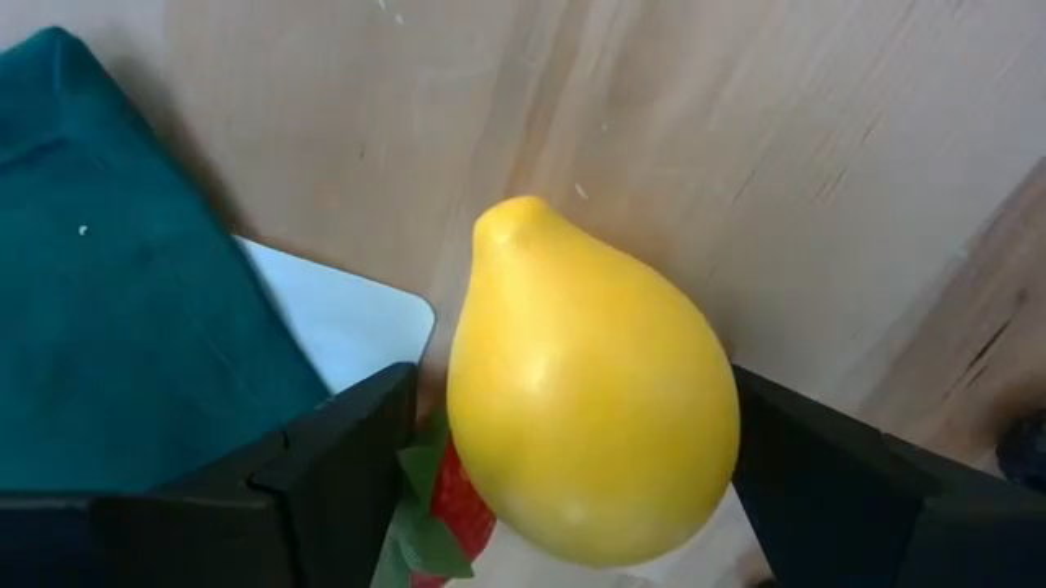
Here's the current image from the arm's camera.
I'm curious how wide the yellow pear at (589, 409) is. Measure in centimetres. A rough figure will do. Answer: approx. 5 cm
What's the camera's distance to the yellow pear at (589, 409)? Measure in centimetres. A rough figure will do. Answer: approx. 7 cm
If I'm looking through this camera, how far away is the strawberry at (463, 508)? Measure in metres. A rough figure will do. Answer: approx. 0.10 m
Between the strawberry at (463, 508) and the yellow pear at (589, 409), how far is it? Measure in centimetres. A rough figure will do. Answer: approx. 4 cm
